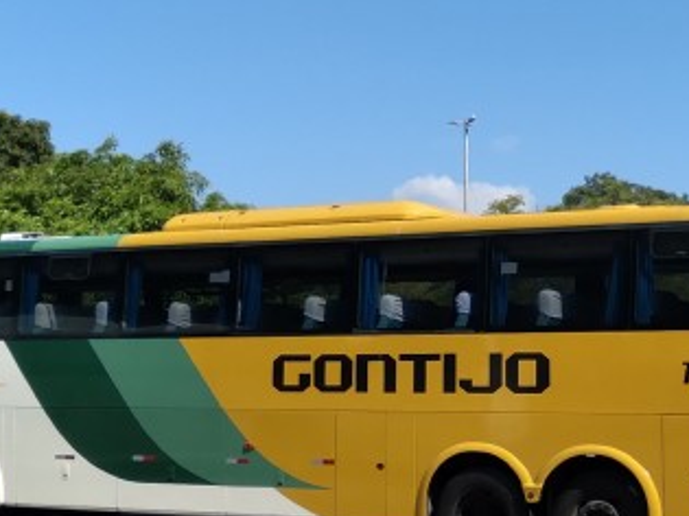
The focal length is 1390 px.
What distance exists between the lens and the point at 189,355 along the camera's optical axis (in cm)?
1579

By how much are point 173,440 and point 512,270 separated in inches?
179

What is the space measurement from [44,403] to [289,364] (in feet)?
11.3

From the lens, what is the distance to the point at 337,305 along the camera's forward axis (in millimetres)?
15001

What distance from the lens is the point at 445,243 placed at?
47.5 feet

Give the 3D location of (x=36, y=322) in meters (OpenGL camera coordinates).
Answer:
(-3.71, -0.78, -16.89)

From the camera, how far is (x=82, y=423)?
1655cm

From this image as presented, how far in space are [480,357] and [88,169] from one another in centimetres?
2730

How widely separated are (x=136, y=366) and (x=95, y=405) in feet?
2.61

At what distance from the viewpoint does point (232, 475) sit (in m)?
15.5

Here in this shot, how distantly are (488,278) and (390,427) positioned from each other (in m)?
1.91

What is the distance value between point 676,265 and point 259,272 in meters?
4.73

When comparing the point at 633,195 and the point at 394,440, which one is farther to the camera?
the point at 633,195

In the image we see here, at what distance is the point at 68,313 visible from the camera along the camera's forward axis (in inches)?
656

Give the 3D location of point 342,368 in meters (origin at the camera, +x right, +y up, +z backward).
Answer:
(-0.02, -1.19, -14.90)

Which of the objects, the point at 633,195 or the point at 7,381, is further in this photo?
the point at 633,195

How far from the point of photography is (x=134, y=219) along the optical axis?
124 feet

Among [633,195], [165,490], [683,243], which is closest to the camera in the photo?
[683,243]

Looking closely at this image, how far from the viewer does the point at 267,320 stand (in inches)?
608

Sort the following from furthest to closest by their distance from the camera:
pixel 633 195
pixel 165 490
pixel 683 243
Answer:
pixel 633 195
pixel 165 490
pixel 683 243

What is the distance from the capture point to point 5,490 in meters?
17.1

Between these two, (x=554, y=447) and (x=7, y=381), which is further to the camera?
(x=7, y=381)

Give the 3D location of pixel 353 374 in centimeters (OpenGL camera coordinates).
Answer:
(10, -125, -1484)
